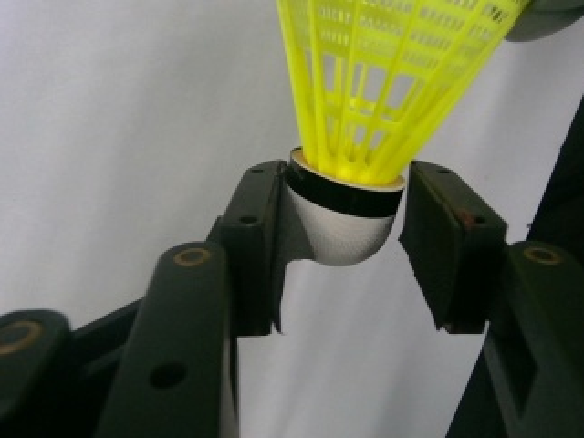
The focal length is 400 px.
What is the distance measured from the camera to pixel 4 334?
0.182 feet

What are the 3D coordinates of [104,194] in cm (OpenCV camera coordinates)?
(-7.0, -0.9, 15.5)

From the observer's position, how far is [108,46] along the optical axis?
5.87 inches

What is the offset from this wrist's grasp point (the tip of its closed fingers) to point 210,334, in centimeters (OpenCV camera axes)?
(-2.5, 2.0, -5.2)

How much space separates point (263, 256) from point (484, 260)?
0.131 feet

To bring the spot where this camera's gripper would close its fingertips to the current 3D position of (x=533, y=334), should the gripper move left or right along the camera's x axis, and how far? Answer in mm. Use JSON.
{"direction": "right", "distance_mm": 21}

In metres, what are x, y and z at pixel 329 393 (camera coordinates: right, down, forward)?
(0.017, 0.076, 0.171)

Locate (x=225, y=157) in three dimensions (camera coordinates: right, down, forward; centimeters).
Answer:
(-2.5, -2.4, 15.6)

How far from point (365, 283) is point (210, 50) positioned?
0.363 ft

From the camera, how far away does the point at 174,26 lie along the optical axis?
0.149 m

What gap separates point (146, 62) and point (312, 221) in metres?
0.100

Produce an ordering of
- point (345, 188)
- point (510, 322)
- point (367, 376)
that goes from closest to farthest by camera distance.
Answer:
1. point (510, 322)
2. point (345, 188)
3. point (367, 376)

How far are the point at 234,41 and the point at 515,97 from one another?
0.387 feet

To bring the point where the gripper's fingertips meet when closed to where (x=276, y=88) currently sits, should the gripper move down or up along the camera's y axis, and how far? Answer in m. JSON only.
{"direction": "up", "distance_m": 0.046}

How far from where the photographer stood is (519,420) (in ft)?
0.191

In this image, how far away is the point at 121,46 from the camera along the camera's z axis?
0.490 feet

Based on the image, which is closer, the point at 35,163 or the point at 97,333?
the point at 97,333

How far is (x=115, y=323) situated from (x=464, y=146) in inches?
5.77

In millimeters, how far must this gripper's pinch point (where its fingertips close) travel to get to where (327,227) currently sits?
17

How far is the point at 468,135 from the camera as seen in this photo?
161mm

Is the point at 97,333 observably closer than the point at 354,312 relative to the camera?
Yes

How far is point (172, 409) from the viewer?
4.4 cm

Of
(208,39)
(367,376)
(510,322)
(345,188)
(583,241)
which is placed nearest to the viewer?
(510,322)

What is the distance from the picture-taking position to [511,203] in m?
0.166

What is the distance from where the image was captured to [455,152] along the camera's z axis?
0.530 feet

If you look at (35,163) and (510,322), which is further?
(35,163)

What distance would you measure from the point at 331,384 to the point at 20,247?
0.133 m
